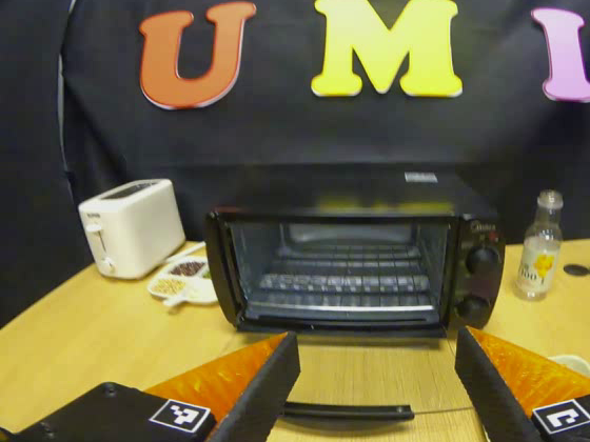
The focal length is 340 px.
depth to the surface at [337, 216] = 33.3 cm
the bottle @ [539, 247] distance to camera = 36.9 cm
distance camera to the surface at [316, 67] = 67.3 cm
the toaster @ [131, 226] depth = 55.7 cm
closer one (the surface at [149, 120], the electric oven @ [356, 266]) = The electric oven @ [356, 266]
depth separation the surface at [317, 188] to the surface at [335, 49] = 20.1 cm
